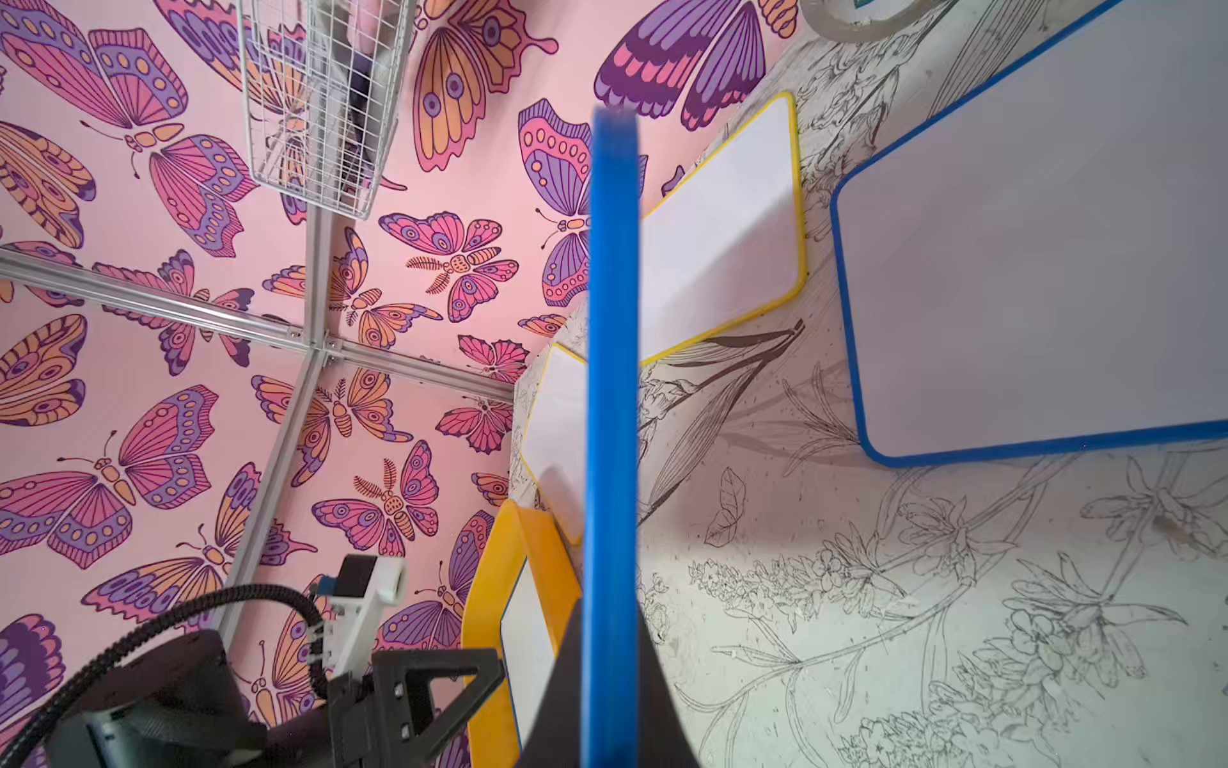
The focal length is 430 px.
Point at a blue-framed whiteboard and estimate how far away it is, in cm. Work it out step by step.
Pixel: (1030, 230)
Edges: (1025, 56), (1058, 452)
Span in the image = √((1058 - 1025)² + (452 - 56)²) = 397 px
Physical span ≈ 21.6 cm
Distance from the camera = focal length · physical span / span in the image = 430 · 21.6 / 397 = 23.4 cm
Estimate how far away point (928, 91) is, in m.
0.298
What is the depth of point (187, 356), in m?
0.725
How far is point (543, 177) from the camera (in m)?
0.569
